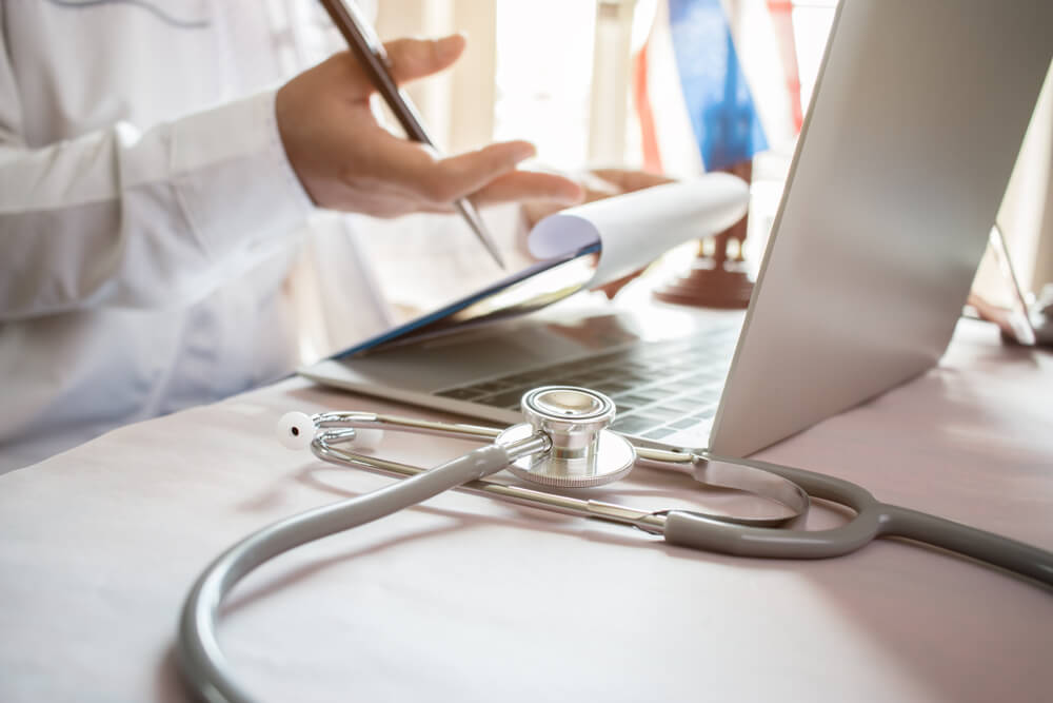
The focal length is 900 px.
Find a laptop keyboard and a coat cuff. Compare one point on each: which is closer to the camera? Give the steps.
Laptop keyboard: at (633, 383), depth ≈ 44.2 cm
Coat cuff: at (236, 177), depth ≈ 51.9 cm
Depths: 44.2 < 51.9
Closer to the camera: laptop keyboard
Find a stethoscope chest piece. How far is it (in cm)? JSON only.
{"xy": [571, 438], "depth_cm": 31.9}
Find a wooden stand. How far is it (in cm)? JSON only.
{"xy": [716, 268], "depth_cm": 71.9}
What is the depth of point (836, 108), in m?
0.31
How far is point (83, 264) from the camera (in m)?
0.54
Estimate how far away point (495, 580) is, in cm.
27.6
